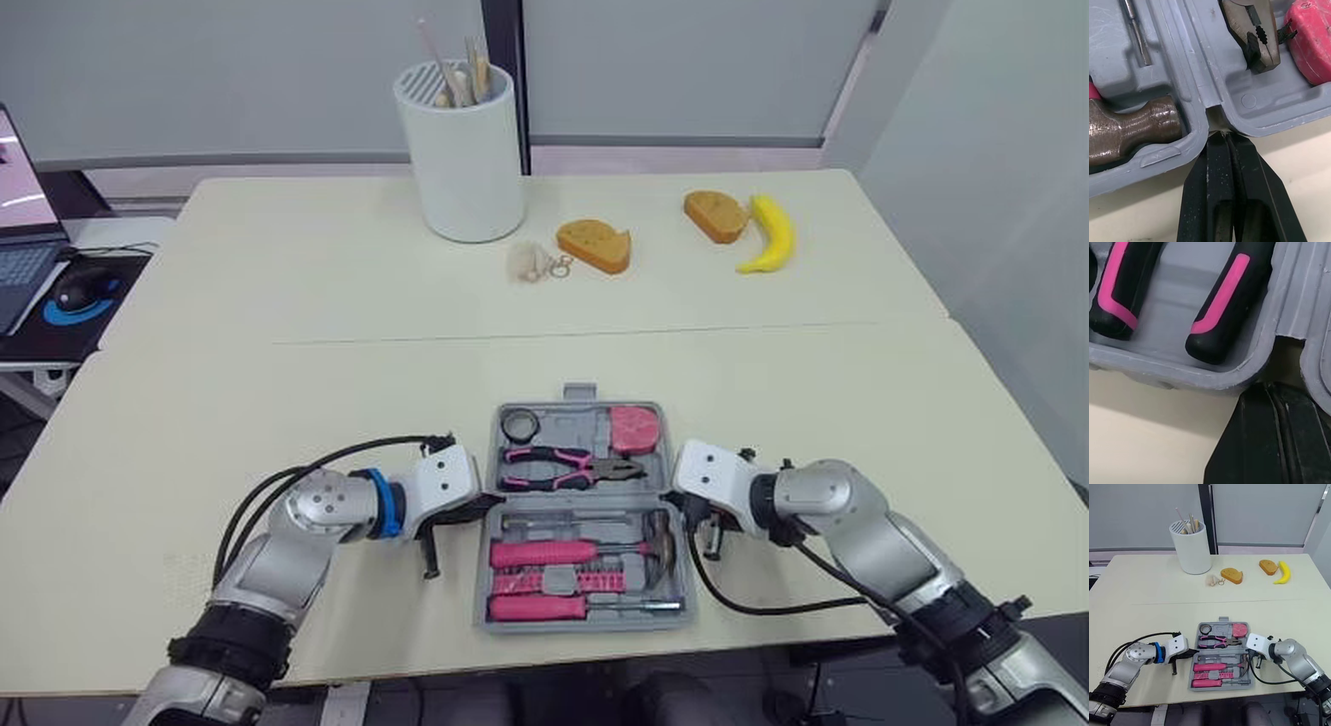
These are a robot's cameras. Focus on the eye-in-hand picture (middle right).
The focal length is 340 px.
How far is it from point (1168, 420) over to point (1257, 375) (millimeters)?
About 36 mm

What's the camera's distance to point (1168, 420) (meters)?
About 0.104 m

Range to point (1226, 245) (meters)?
About 0.114 m

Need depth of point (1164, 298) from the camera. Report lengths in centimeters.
About 11.5 cm

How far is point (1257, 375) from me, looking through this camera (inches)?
About 3.2 in

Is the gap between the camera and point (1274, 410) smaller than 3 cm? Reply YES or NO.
NO

